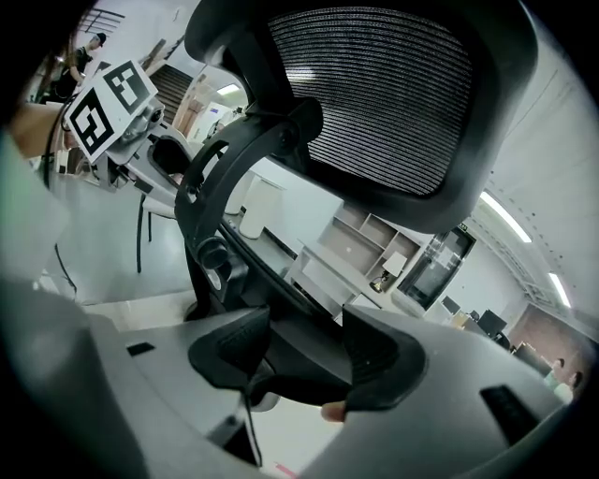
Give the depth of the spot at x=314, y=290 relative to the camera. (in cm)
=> Around 146.2 cm
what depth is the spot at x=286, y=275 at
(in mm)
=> Around 1446 mm
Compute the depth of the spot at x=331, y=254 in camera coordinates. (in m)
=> Around 1.424 m
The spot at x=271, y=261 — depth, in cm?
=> Around 158.7 cm
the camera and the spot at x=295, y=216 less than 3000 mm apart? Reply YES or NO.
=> YES
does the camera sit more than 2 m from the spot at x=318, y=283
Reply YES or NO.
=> NO
